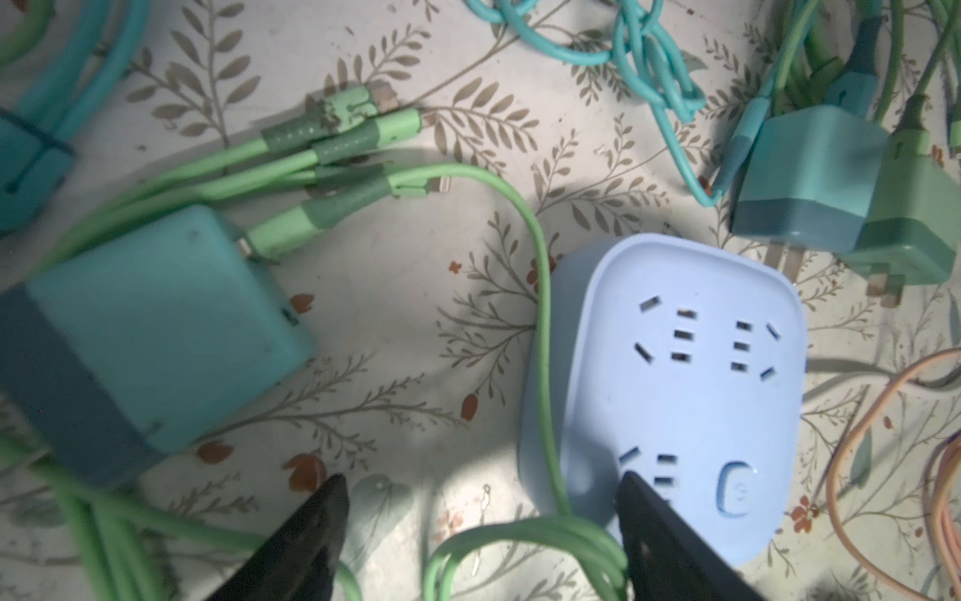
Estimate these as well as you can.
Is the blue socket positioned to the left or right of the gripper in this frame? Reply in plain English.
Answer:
Right, no doubt.
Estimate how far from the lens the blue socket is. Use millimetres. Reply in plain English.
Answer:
103 mm or so.
